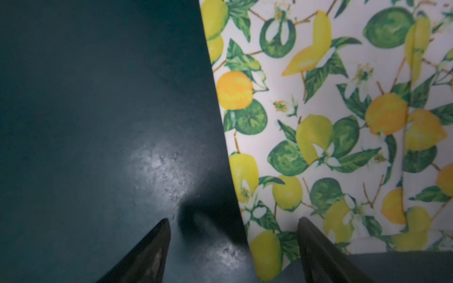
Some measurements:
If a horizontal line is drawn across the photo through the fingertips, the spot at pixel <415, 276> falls below it.
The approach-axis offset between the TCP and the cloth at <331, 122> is 2.6 cm.
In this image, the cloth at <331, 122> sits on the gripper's right.
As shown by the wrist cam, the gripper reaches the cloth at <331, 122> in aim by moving up.
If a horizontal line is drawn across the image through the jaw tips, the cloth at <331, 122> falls above it.
